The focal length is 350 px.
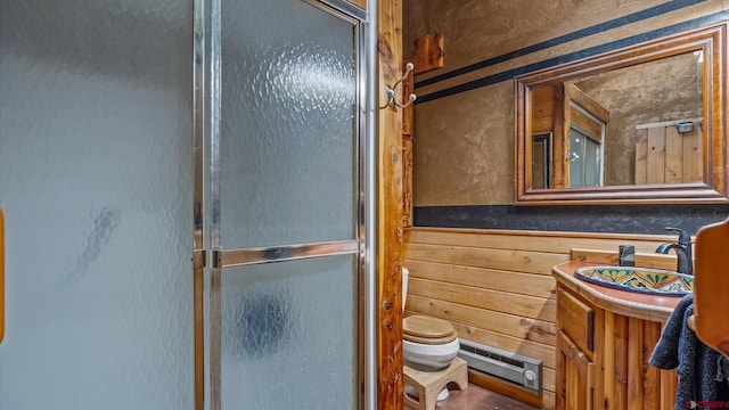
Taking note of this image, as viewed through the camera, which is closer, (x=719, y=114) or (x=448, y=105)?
(x=719, y=114)

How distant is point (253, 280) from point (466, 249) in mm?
1717

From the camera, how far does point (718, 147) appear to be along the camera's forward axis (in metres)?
1.54

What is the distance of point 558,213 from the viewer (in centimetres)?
201

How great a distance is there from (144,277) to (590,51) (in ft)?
7.43

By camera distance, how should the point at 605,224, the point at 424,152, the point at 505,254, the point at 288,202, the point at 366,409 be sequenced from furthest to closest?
the point at 424,152 → the point at 505,254 → the point at 605,224 → the point at 366,409 → the point at 288,202

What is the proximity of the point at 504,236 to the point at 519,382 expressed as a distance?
2.84ft

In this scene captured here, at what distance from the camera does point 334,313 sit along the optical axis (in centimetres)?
120

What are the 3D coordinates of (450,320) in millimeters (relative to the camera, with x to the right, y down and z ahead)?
(599, 805, 2443)

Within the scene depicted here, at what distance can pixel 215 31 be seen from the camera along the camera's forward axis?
91 cm

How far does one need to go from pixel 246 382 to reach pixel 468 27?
245cm

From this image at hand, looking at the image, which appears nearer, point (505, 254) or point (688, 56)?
point (688, 56)

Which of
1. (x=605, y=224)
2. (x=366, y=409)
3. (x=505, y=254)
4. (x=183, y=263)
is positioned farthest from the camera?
(x=505, y=254)

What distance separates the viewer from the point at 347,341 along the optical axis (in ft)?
4.07

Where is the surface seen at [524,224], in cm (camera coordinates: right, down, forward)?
(98, 12, 214)

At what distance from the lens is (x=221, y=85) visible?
3.02ft

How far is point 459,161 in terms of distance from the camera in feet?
7.99

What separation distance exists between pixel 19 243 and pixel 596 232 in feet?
7.36

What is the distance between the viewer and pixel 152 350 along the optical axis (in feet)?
2.72

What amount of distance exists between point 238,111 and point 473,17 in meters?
2.05

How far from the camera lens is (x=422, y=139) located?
2.67 meters

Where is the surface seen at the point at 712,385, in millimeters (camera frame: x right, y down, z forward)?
(668, 347, 674)

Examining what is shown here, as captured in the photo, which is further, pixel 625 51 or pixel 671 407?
pixel 625 51
